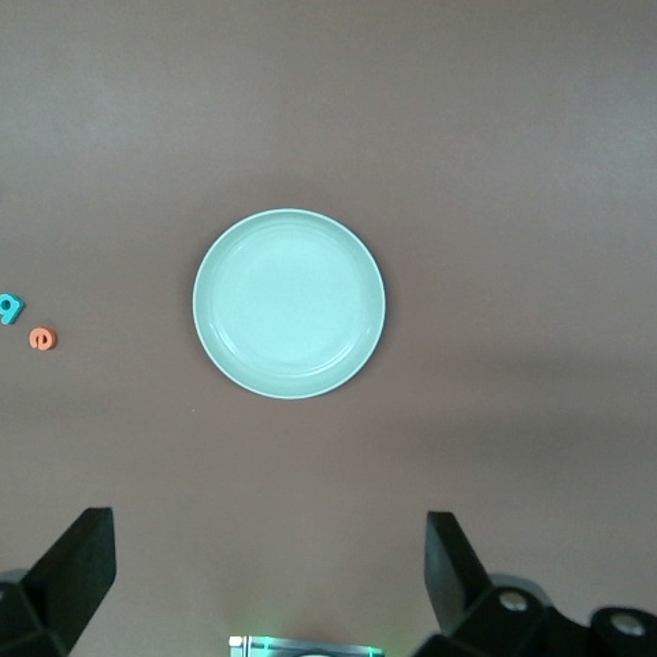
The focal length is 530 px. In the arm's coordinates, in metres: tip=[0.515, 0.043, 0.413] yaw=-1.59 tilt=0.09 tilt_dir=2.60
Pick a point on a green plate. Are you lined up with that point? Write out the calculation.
Green plate: at (289, 301)
Going straight down, the gripper lands at: (313, 311)
Offset right in the image ≈ -0.025 m
Offset up in the image ≈ 0.012 m
Image right, in the arm's axes = (cos(yaw), sin(yaw)) = (cos(-1.59), sin(-1.59)) = (-0.019, -1.000)
Image up, in the arm's axes = (-sin(yaw), cos(yaw)) = (1.000, -0.019)
Move = offset right * image right + offset up * image up = -0.025 * (-0.019, -1.000) + 0.012 * (1.000, -0.019) = (0.012, 0.025) m
New position = tip + move = (0.515, 0.043) + (0.012, 0.025) = (0.527, 0.068) m
Distance to move = sqrt(0.012^2 + 0.025^2) = 0.028 m
Lined up (within 0.02 m)? 0.028 >= 0.02, so no
